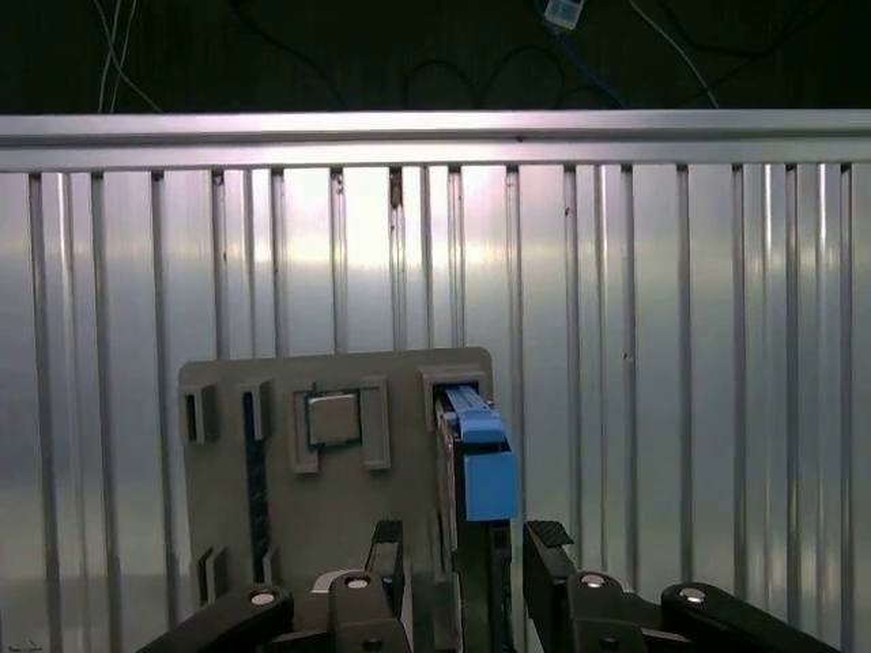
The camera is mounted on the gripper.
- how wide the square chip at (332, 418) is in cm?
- 3.2 centimeters.
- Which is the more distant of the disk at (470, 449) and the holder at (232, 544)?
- The holder.
